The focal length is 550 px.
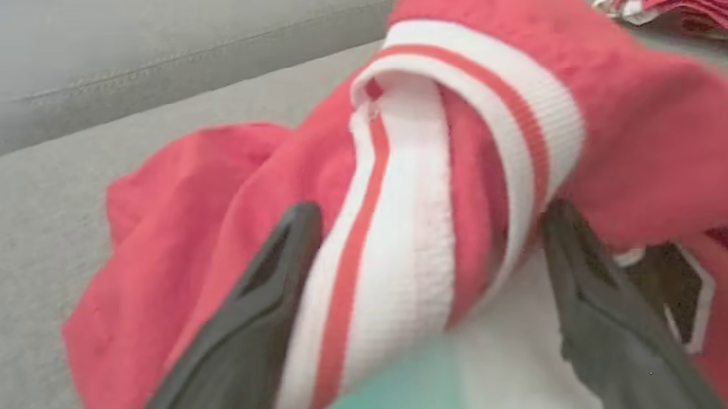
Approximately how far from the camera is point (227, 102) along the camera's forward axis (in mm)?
336

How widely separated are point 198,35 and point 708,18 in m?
0.43

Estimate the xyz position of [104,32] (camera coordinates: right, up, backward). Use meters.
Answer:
(-0.229, 0.154, -0.511)

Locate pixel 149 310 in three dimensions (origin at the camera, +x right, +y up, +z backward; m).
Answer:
(-0.055, -0.027, -0.153)

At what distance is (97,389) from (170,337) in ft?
0.07

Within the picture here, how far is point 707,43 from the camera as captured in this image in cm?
35.9

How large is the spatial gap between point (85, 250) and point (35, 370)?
5.6 centimetres

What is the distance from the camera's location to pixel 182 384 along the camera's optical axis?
2.96 inches

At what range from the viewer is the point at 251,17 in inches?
21.77

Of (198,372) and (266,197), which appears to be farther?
(266,197)

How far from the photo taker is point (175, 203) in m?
0.18

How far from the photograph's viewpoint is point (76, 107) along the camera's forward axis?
1.540 feet

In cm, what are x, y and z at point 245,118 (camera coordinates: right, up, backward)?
(-6.3, 4.7, -30.8)

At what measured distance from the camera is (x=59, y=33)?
50.8 cm

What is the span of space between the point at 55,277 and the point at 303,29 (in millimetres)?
414

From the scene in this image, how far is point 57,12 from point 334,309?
1.864 feet

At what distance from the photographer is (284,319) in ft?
0.27

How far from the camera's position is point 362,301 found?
0.279 ft
